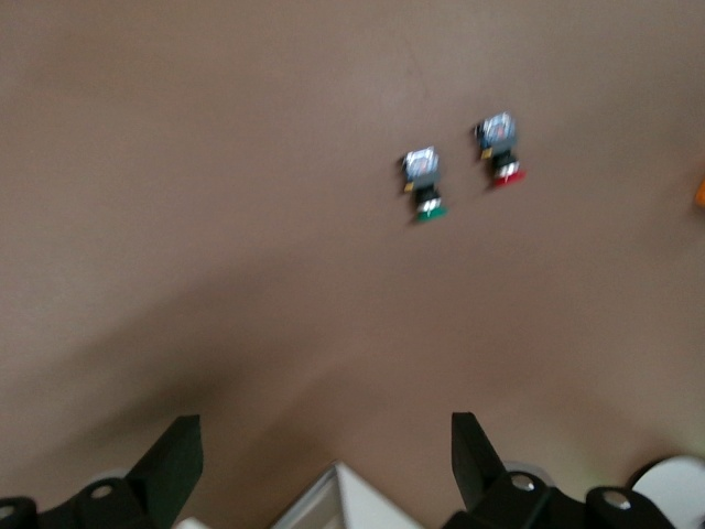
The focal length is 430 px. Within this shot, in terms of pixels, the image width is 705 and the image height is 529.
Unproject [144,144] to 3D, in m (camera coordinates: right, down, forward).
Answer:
(-0.230, -0.133, 0.463)

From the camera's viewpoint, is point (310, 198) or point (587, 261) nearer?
point (310, 198)

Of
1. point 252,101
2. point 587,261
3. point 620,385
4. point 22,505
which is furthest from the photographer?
point 620,385

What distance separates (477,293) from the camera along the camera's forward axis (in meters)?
0.546

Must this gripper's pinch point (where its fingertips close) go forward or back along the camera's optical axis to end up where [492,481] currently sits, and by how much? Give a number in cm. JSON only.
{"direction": "back", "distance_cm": 5.1}

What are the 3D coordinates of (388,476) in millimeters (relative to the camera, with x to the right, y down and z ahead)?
(45, 287, 579)

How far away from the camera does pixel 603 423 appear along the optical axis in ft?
2.002

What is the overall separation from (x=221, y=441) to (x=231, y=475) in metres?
0.051

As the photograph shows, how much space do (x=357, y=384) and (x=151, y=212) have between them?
1.057ft

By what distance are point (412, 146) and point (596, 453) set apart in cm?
51.8

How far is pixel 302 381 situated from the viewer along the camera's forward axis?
537mm

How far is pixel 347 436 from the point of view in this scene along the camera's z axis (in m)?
0.560

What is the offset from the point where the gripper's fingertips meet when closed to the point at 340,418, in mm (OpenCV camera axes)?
(-8, 138, 389)

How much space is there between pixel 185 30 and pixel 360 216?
0.273 meters

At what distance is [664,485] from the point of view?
606 millimetres

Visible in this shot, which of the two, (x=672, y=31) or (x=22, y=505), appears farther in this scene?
(x=672, y=31)

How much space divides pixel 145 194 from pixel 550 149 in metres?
0.481

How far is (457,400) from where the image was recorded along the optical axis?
57.1 centimetres

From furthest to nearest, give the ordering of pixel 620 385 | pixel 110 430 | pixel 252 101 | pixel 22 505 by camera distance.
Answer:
pixel 620 385 → pixel 110 430 → pixel 252 101 → pixel 22 505

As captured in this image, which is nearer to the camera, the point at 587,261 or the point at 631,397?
the point at 587,261

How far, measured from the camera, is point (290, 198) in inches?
19.45

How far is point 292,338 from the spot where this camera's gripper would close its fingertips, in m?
0.369

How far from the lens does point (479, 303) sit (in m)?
0.549

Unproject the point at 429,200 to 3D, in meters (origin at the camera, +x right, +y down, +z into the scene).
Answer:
(0.085, -0.076, 0.488)

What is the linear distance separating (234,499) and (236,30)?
0.568m

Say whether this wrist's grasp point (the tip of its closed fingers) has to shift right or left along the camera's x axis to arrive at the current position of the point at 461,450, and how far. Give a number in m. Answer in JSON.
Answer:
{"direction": "right", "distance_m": 0.046}

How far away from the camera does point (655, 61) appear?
0.520 meters
